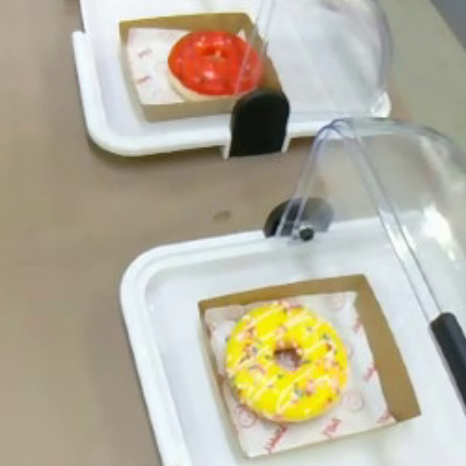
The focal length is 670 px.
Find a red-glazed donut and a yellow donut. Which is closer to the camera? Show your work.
Red-glazed donut: at (211, 62), depth ≈ 62.9 cm
Yellow donut: at (286, 353), depth ≈ 50.1 cm
Depths: 50.1 < 62.9
Answer: yellow donut
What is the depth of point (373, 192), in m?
0.398
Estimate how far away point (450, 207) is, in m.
0.409
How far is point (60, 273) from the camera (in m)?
0.523
